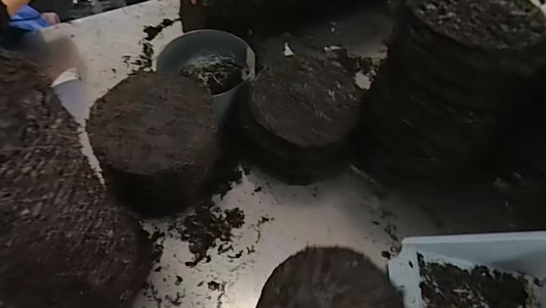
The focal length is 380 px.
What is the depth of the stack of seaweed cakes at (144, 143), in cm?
66.4
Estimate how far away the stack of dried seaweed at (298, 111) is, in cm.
71.2
